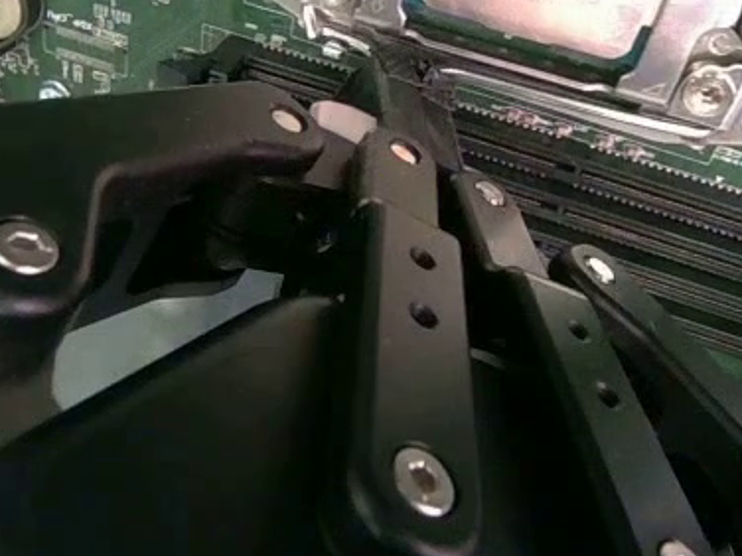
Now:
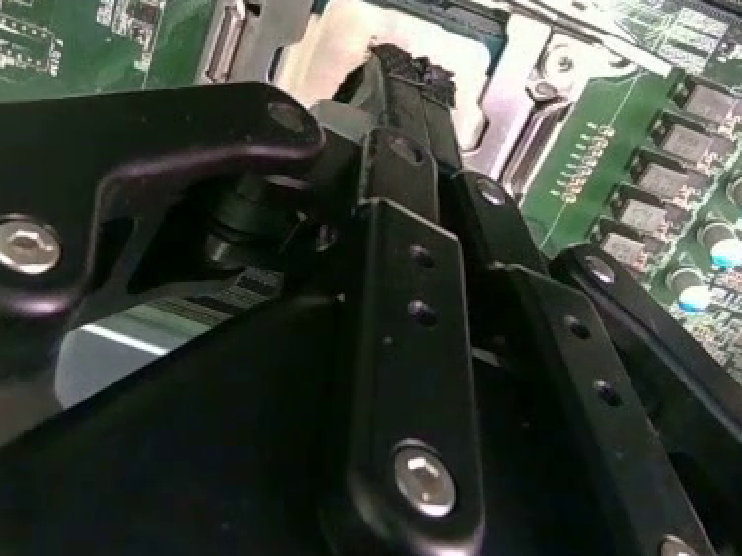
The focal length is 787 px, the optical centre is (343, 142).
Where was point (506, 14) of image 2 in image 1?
out of view
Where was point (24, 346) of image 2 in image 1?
on the gripper
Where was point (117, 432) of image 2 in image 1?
on the gripper
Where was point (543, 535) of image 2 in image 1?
on the gripper
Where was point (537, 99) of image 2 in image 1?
out of view
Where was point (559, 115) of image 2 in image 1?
out of view
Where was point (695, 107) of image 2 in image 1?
out of view
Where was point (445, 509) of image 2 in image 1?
on the gripper
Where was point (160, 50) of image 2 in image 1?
out of view
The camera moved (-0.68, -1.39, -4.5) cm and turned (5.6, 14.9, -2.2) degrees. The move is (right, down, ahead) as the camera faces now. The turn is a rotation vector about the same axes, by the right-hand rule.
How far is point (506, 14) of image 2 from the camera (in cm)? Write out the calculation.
Match in image 1: out of view, so can't triangulate
Estimated depth: about 17.0 cm
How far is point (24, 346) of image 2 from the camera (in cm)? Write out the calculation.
Match in image 1: it moves with the camera, so can't triangulate
Estimated depth: about 6.7 cm
